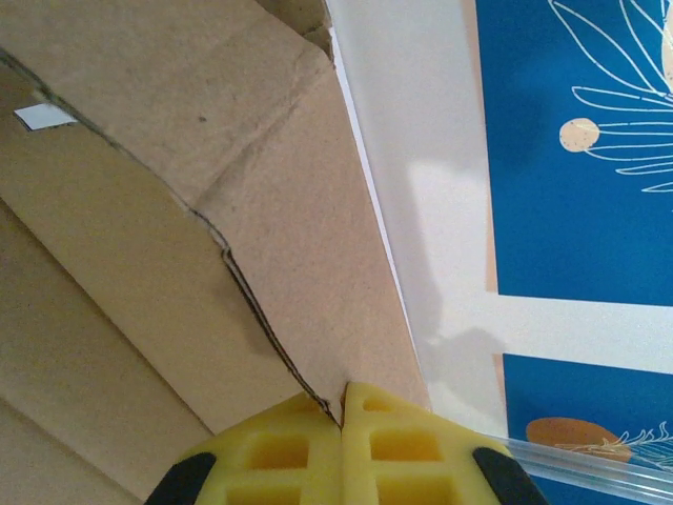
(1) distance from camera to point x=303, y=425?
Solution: Roughly 2.9 inches.
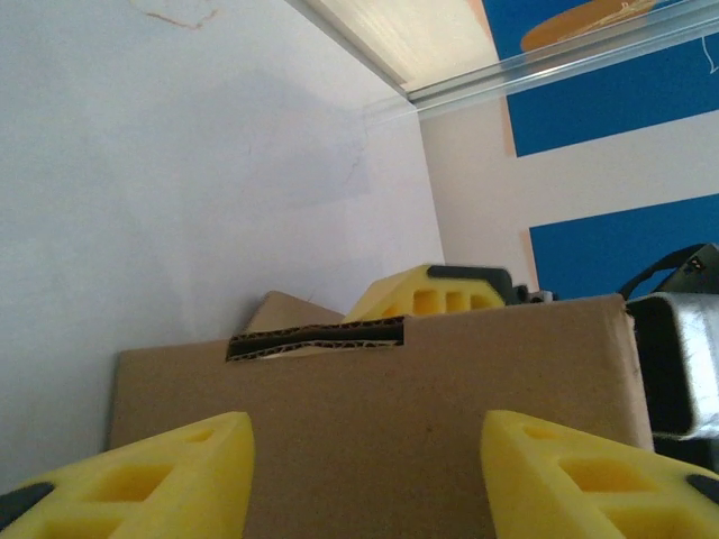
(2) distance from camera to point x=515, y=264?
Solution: Roughly 27.4 inches.
